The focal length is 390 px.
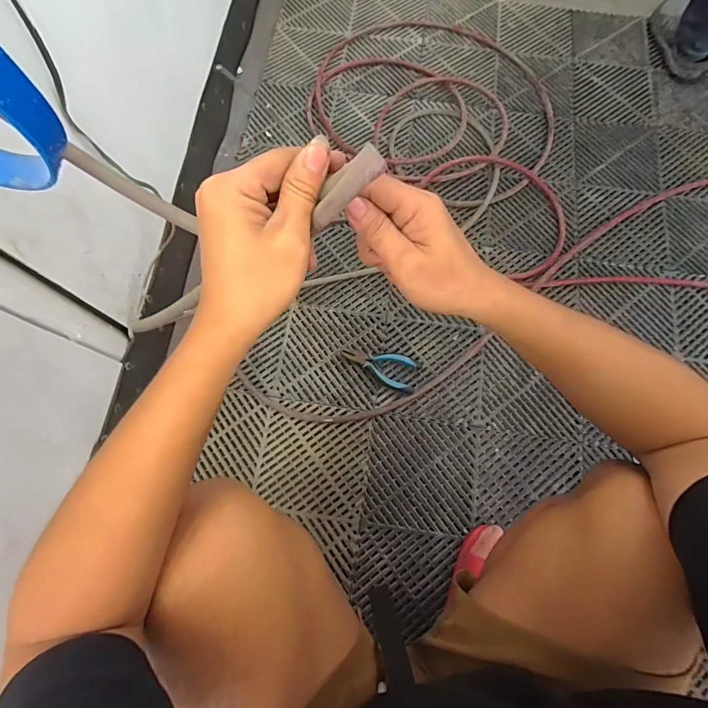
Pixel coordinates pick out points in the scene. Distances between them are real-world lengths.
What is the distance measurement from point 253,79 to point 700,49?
1.136 m

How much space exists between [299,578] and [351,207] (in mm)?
295

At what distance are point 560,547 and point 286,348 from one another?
0.578m

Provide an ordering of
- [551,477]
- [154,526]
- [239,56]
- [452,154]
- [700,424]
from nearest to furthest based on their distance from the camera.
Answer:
[154,526]
[700,424]
[551,477]
[452,154]
[239,56]

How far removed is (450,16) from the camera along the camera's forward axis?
42.95 inches

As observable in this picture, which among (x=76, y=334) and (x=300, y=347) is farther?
(x=300, y=347)

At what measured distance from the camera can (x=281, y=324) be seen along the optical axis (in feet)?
2.659

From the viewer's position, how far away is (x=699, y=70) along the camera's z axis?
1.006 metres

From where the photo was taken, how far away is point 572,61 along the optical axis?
1.034 m

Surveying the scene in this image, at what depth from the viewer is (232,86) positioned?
99.4 cm

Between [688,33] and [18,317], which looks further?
[688,33]

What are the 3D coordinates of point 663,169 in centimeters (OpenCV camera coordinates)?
(75.9, -45.4, 94.5)

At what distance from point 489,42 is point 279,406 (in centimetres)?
112.6

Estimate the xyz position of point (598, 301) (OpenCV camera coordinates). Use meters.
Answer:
(0.532, -0.115, 0.838)

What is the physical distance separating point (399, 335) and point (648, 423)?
1.715 ft

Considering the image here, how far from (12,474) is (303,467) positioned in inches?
16.43

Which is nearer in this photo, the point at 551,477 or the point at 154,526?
the point at 154,526

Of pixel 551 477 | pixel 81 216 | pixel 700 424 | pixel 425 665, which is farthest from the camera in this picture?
pixel 551 477

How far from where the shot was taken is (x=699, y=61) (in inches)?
39.24

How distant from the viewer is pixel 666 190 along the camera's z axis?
0.930 m

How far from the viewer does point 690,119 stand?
0.990 m

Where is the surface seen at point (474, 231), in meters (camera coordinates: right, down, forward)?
(0.274, -0.277, 0.874)

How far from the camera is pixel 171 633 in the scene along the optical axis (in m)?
0.265
